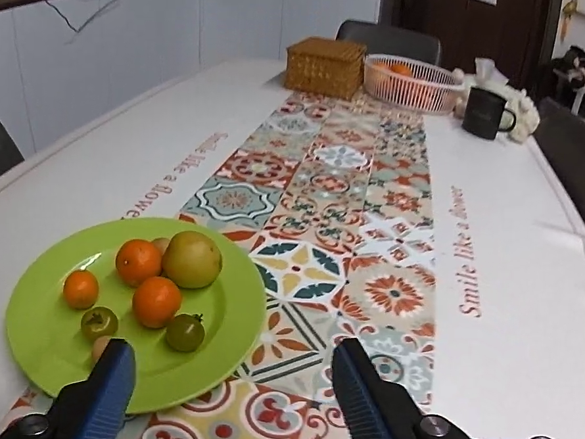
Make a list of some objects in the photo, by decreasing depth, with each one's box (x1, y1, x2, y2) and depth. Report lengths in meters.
- black chair: [336, 20, 442, 66]; 1.162 m
- woven basket: [285, 37, 366, 99]; 0.795 m
- white plastic basket: [364, 55, 463, 114]; 0.751 m
- black mug: [462, 86, 517, 140]; 0.683 m
- orange fruit: [115, 239, 162, 287]; 0.331 m
- green pear: [162, 230, 223, 289]; 0.327 m
- orange fruit: [62, 269, 99, 310]; 0.314 m
- orange fruit: [132, 277, 182, 329]; 0.296 m
- green plate: [6, 218, 266, 413]; 0.289 m
- green tomato: [166, 314, 205, 353]; 0.287 m
- green tomato: [80, 306, 118, 342]; 0.285 m

